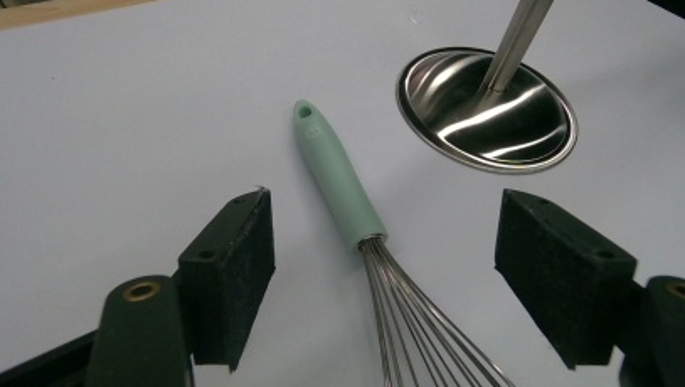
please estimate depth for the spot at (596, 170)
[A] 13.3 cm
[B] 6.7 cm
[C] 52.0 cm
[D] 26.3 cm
[D]

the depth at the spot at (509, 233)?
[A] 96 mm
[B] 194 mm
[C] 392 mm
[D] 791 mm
[A]

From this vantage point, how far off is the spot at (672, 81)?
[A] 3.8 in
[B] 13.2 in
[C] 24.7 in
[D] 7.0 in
[B]

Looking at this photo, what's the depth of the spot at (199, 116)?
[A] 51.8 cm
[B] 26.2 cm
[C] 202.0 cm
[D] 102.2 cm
[B]

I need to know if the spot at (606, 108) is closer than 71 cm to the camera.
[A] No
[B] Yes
[B]

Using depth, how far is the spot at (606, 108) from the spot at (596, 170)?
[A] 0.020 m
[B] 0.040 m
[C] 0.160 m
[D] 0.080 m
[D]

